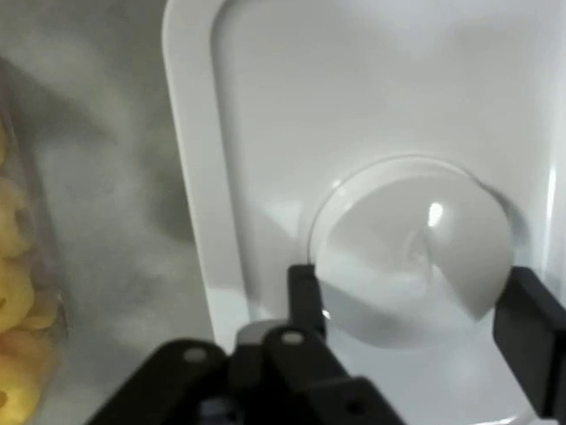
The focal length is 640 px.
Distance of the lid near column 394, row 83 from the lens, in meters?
0.152
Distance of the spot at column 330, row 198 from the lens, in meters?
0.160
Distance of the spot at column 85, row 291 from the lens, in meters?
0.289
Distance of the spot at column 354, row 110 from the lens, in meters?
0.154
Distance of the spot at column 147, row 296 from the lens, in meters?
0.291
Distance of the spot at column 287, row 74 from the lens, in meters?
0.149
